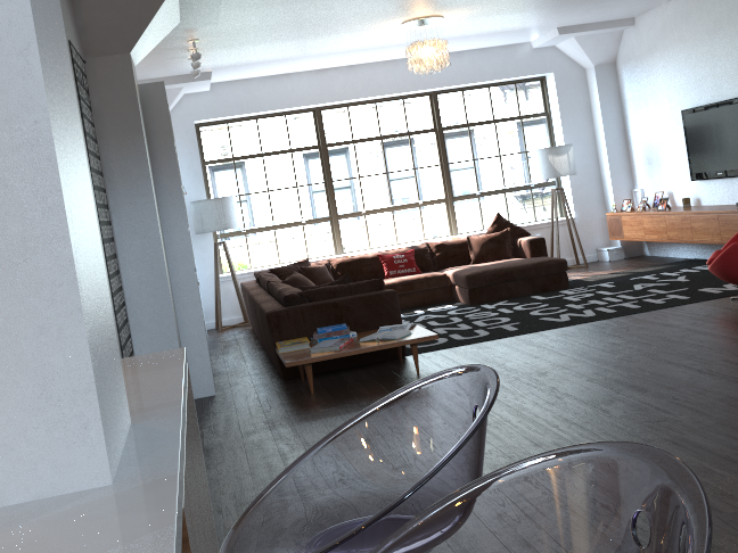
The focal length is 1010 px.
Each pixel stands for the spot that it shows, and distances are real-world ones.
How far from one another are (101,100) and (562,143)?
25.5 feet

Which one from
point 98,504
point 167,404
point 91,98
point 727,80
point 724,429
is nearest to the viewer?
point 98,504

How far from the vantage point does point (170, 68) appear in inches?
424

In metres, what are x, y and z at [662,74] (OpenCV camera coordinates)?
(3.48, -2.40, 11.79)

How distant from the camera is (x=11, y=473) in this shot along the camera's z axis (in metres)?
1.90

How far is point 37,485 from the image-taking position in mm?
1906

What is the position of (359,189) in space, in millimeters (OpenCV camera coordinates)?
(-125, -1137, 13138)

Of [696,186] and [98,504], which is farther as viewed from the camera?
[696,186]

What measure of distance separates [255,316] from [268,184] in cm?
381

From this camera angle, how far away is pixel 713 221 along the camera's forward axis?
1032 centimetres

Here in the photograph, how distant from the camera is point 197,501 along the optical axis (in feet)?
8.55

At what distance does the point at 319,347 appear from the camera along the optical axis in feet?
23.8

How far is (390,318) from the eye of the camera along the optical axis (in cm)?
804

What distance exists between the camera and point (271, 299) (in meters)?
8.91

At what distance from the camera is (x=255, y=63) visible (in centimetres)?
1129

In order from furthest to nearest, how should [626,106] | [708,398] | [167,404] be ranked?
[626,106], [708,398], [167,404]

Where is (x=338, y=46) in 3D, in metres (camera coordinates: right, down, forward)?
(-0.33, -2.52, 10.95)

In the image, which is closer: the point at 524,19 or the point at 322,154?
the point at 524,19

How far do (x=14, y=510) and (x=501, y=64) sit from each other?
1186 cm

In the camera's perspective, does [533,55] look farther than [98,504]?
Yes

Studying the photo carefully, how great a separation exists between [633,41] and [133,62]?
285 inches

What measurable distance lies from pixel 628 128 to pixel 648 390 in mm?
7946

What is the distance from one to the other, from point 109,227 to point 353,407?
6.39ft
